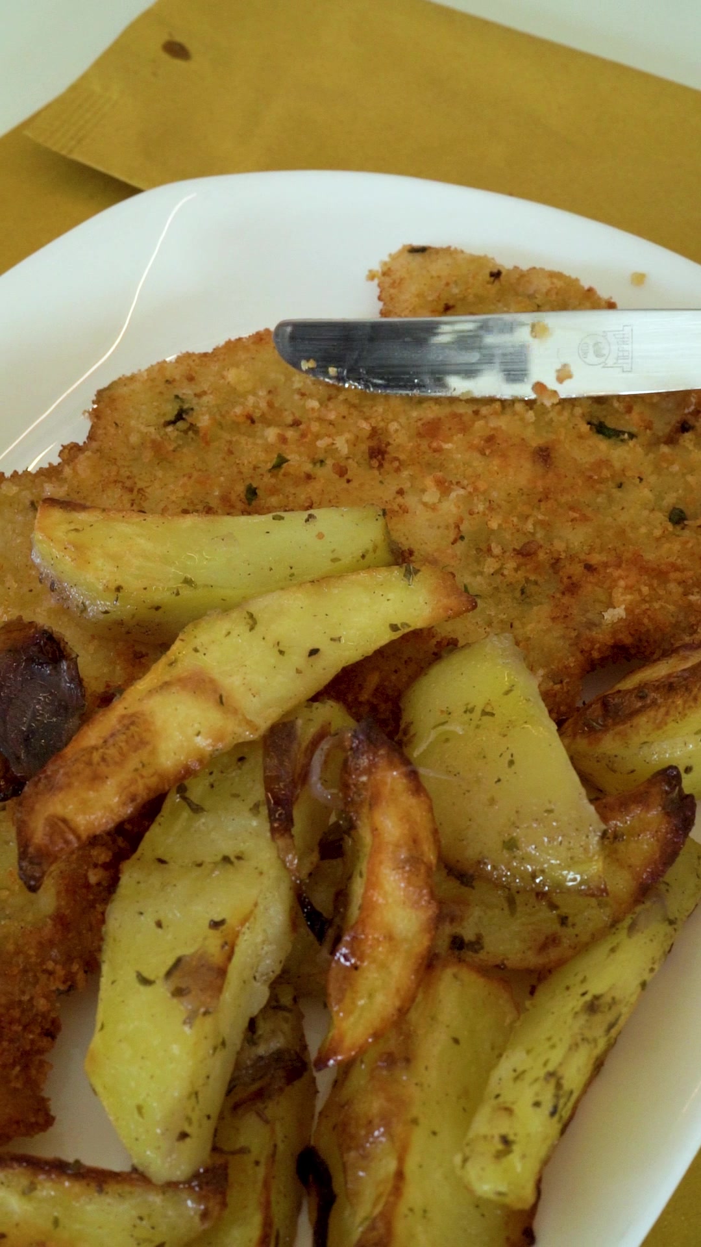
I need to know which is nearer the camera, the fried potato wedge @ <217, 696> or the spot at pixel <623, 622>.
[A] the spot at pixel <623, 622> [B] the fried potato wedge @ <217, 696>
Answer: B
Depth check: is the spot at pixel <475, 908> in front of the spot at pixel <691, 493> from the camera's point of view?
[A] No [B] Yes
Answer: B
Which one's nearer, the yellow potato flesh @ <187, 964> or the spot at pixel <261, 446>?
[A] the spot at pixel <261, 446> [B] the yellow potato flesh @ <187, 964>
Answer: B
